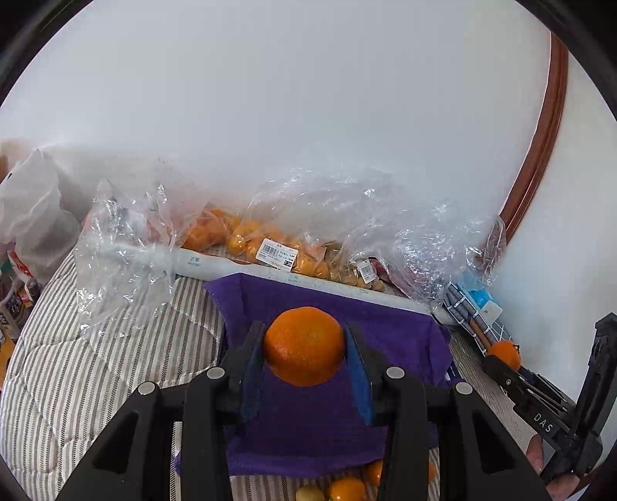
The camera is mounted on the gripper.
Question: In this picture, how far from the camera is the spot at (445, 185) (m)? Number only.
Answer: 0.454

Question: In this picture, how far from the camera is the spot at (351, 185) (m)? Number only.
Answer: 0.402

Question: In this picture, how far from the camera is the spot at (134, 342) (m)? Number only.
Answer: 0.188

Question: In this picture, how far from the camera is the spot at (147, 301) (m)? Number only.
Answer: 0.233

Question: In this picture, how far from the camera is the spot at (396, 218) (m)? Number only.
Answer: 0.415

Question: In this picture, how far from the camera is the spot at (473, 347) (m)? Number only.
Answer: 0.407

Question: What's the camera depth reading for the spot at (306, 347) (m)? Number only.
Answer: 0.100

Question: Please compute the straight-line distance between the spot at (147, 301) and the spot at (134, 342). (in m) Number only.
Answer: 0.059

